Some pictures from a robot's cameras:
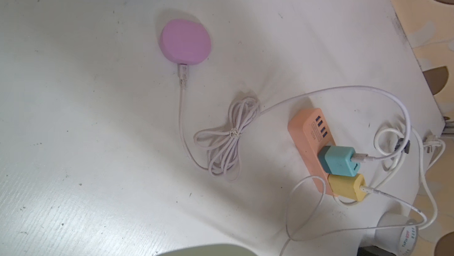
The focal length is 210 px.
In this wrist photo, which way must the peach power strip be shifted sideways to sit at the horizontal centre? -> left
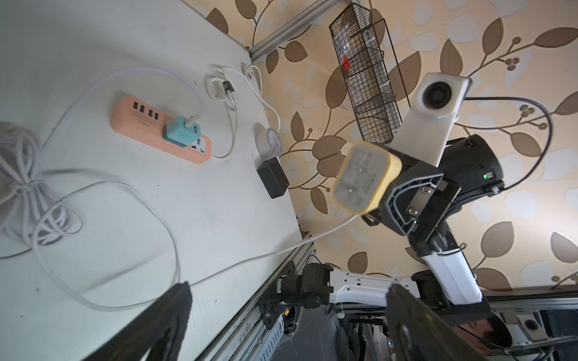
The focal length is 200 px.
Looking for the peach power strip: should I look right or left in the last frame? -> left
